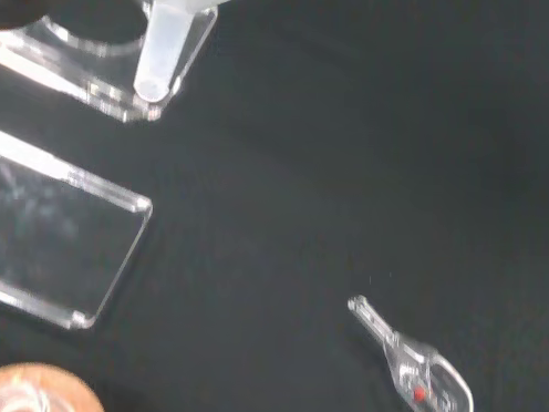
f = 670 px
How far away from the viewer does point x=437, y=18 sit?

68.8cm.

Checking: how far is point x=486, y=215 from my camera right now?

55.4cm.

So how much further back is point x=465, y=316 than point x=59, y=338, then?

10.5cm.

